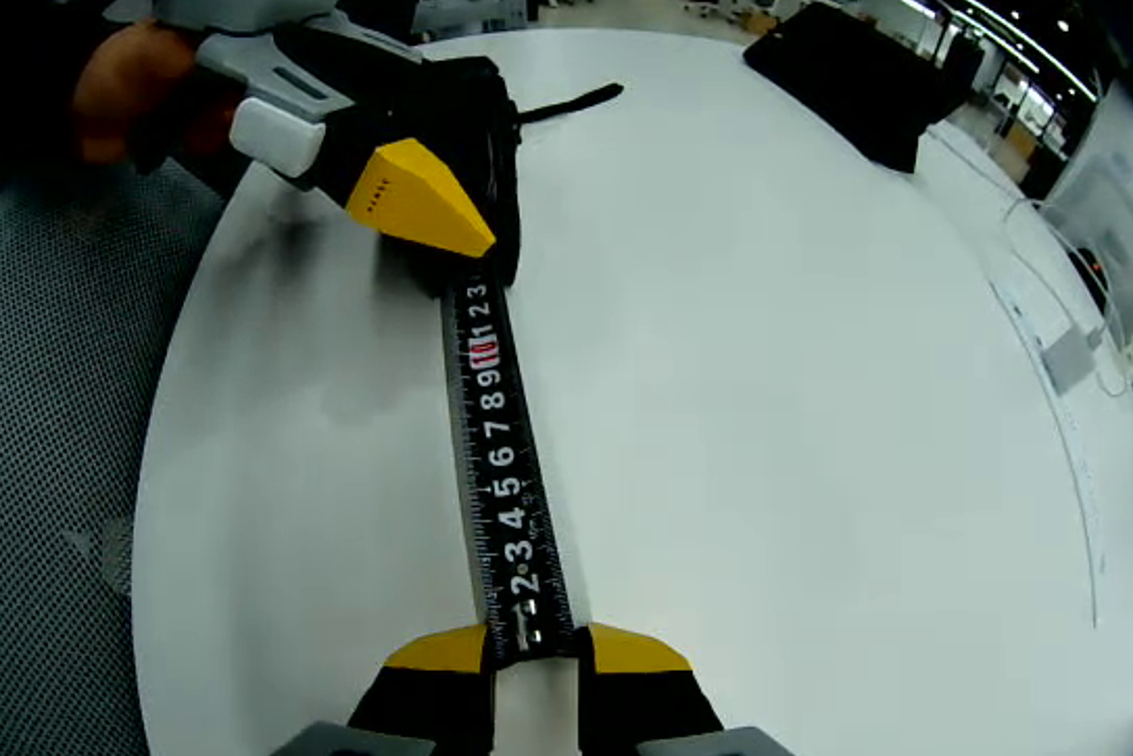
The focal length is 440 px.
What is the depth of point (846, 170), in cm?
23.7
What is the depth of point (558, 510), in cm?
14.3
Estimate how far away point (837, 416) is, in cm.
15.4
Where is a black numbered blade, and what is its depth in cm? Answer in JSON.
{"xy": [503, 504], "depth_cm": 11.8}
